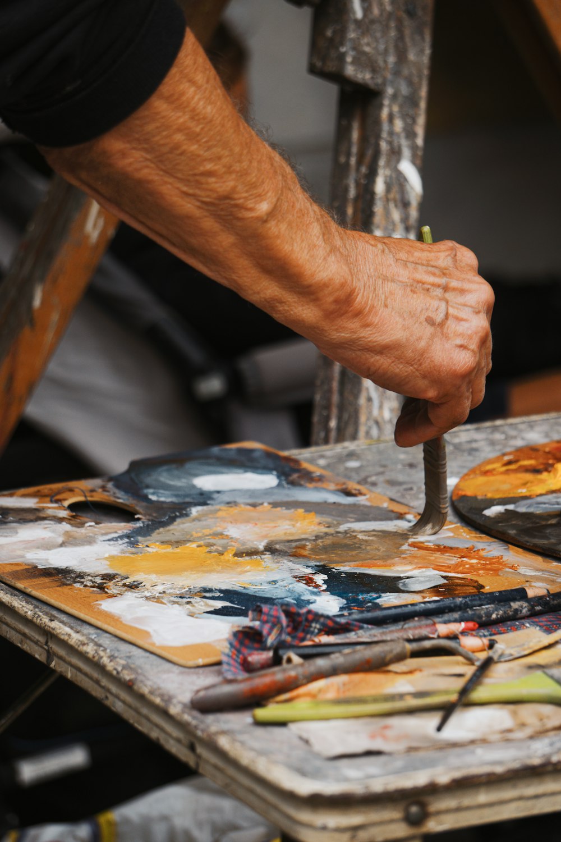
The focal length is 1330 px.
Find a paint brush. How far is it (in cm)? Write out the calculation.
Location: (431, 467)
Opposite edges: (426, 225), (434, 533)
Span in pixels = √((434 − 426)² + (533 − 225)²) = 308 px
True span ≈ 21.7 cm
Depth = focal length × true span / span in pixels = 1330 × 21.7 / 308 = 93.7 cm
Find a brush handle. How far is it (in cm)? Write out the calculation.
Location: (297, 675)
Opposite edges: (191, 704), (409, 646)
Span in pixels = √((409 − 191)² + (704 − 646)²) = 226 px
True span ≈ 11.5 cm
Depth = focal length × true span / span in pixels = 1330 × 11.5 / 226 = 67.7 cm
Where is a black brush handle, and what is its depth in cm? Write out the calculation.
Location: (434, 606)
Opposite edges: (338, 616), (528, 594)
Span in pixels = √((528 − 338)² + (616 − 594)²) = 191 px
True span ≈ 11.0 cm
Depth = focal length × true span / span in pixels = 1330 × 11.0 / 191 = 76.6 cm
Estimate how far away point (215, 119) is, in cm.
78.9
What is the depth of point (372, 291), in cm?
87.2
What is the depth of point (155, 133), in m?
0.776
